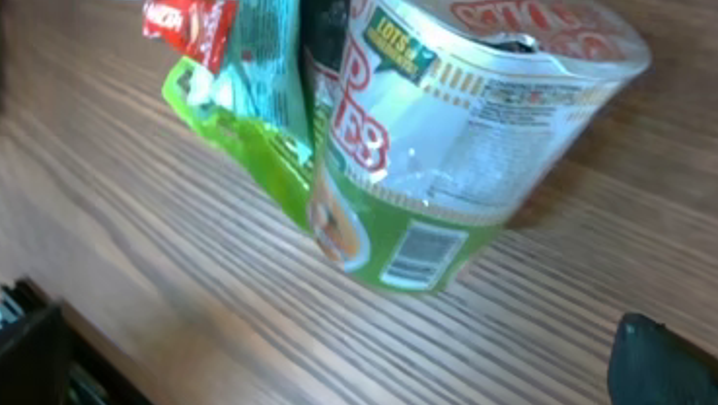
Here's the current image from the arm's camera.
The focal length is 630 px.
So is the small red plastic packet located at <191, 18> left of the fingers, or right of them? Answer: Left.
Looking down the gripper's axis, how far ahead of the tips is the small red plastic packet located at <191, 18>? Answer: About 22.0 cm.
